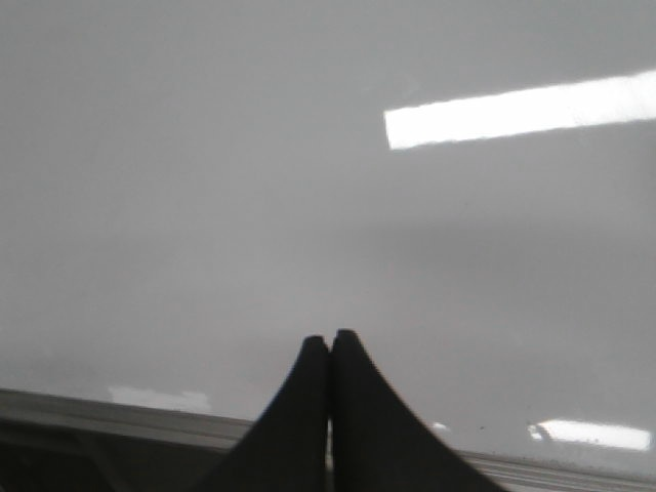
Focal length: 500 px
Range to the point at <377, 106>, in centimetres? Close to 30.9 centimetres.
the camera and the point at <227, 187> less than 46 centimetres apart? yep
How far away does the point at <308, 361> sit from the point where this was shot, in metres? The camera is 0.098 metres from the point at <308, 361>.
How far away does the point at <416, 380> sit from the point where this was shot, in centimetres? Depth: 27.6 centimetres.
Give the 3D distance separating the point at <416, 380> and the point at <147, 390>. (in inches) Somewhere around 6.7 inches.
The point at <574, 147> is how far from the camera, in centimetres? Estimated at 27.4 centimetres.
